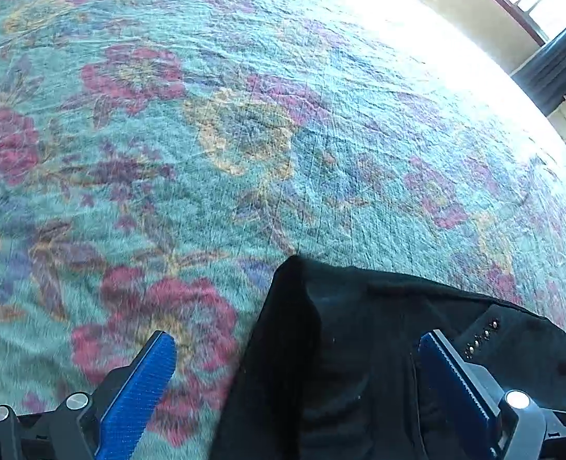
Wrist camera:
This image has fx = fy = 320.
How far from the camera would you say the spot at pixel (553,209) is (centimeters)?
Around 44.8cm.

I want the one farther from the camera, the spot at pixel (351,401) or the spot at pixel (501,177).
The spot at pixel (501,177).

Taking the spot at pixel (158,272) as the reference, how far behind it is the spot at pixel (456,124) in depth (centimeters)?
Around 24.0cm.

